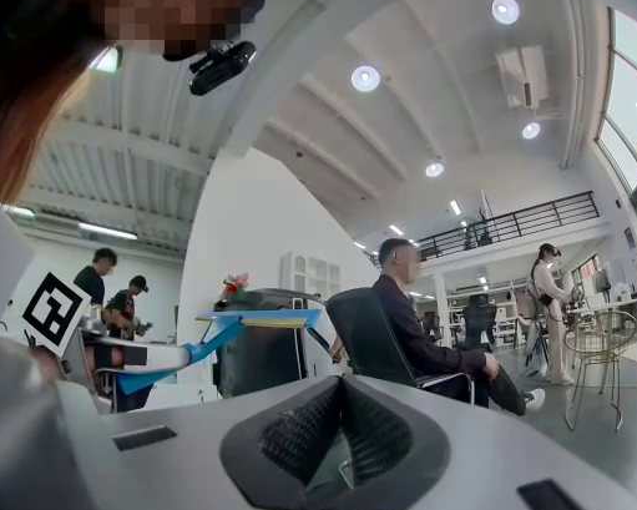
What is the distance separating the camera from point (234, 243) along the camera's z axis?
232.5 cm

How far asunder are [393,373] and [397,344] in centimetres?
13.9

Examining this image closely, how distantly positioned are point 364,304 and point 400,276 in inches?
14.93

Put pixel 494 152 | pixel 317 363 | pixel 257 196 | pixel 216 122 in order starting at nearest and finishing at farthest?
pixel 317 363, pixel 216 122, pixel 257 196, pixel 494 152

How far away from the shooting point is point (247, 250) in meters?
2.440

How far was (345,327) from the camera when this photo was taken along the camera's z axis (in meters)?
0.784

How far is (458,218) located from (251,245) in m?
6.966

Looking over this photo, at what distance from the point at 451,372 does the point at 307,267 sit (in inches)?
94.98

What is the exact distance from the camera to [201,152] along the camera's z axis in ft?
6.238

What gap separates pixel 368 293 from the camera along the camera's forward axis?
0.592 meters

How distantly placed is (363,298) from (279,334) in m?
0.637

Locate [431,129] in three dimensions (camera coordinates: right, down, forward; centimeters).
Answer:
(331.0, -399.3, 475.7)

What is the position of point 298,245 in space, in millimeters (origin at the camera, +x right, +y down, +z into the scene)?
(-322, -163, 3076)

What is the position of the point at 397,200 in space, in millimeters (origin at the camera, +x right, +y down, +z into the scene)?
(2978, -2187, 6904)

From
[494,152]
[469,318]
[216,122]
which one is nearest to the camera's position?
[216,122]

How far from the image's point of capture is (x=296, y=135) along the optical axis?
5183 millimetres

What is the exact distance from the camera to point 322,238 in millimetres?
3467

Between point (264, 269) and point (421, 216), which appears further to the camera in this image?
point (421, 216)

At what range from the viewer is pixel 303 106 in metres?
4.628

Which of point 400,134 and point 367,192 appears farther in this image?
point 367,192

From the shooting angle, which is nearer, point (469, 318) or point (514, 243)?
point (469, 318)

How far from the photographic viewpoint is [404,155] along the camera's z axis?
19.410 feet

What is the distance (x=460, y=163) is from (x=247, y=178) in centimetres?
670.0
